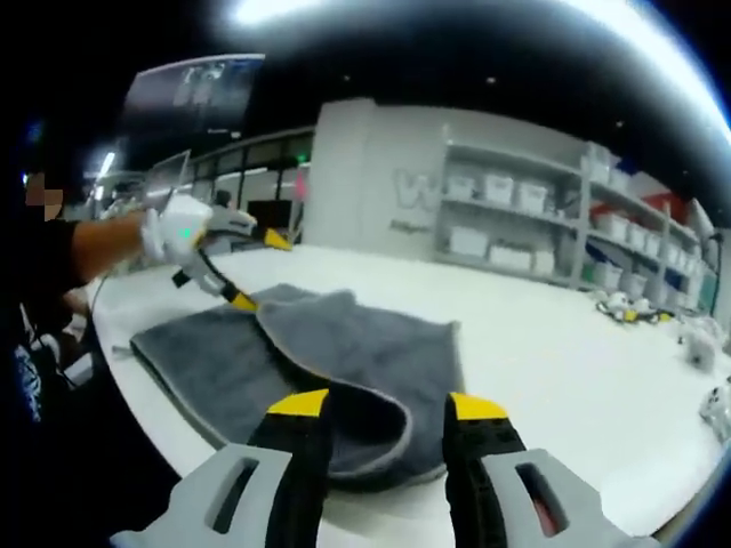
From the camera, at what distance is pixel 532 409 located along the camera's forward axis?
0.614 ft

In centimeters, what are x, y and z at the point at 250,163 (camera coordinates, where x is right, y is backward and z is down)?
(-233.5, -356.5, -221.0)

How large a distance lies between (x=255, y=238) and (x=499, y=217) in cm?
275.0

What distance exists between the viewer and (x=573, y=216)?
6.979ft

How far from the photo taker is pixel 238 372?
188 mm

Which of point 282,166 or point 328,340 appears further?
point 282,166

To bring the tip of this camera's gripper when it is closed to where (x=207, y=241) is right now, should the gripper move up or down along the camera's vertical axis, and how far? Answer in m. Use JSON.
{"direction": "up", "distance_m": 0.112}

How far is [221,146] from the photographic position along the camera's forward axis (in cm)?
358.7

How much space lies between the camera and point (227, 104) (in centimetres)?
50.7

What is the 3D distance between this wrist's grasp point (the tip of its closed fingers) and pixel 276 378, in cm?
12.4

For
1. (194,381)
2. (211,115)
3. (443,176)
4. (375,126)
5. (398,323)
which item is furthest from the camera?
(375,126)

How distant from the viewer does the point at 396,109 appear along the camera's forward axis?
8.120ft

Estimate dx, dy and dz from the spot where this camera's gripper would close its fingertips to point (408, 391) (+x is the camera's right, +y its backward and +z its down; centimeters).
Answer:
(1.6, -8.0, 4.2)

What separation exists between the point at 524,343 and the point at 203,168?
5.890 metres

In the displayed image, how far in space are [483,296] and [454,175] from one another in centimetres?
229.8

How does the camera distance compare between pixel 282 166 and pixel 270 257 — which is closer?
pixel 270 257

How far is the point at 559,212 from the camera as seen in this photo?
1.931 meters

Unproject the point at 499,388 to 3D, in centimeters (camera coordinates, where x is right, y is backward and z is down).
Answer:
(13.3, -22.7, 11.5)

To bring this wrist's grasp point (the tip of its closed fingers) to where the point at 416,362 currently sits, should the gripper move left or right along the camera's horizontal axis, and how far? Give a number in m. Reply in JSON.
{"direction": "right", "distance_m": 0.031}

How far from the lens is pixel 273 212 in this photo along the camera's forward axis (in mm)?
3285

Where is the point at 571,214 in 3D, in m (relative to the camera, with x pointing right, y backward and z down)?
(2.307, -2.136, -0.851)

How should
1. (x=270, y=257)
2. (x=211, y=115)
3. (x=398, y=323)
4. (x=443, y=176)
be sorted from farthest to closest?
(x=443, y=176) > (x=270, y=257) > (x=211, y=115) > (x=398, y=323)

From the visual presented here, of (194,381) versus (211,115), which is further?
(211,115)

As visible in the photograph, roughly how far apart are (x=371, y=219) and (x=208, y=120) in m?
2.387

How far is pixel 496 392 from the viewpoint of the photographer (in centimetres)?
22.0

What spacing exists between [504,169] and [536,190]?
2.240 ft

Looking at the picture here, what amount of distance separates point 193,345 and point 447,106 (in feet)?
10.784
